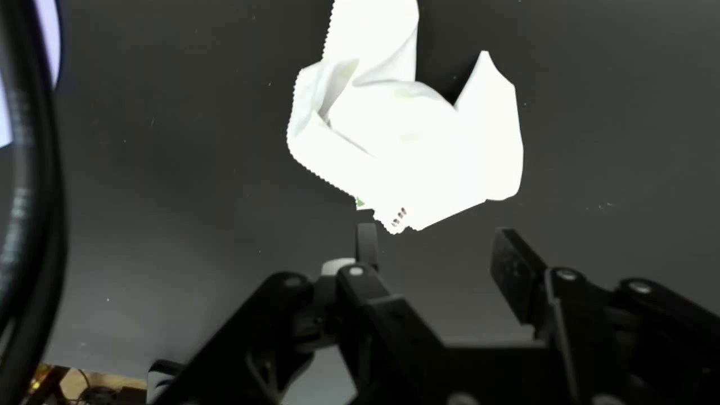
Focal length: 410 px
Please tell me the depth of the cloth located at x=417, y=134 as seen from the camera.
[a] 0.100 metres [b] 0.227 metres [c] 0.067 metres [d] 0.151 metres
b
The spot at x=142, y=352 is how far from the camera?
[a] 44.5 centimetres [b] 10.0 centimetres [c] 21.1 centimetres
a
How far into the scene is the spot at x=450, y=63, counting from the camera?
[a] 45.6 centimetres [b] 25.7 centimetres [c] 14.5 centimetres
b
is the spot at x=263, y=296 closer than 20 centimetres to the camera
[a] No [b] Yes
b
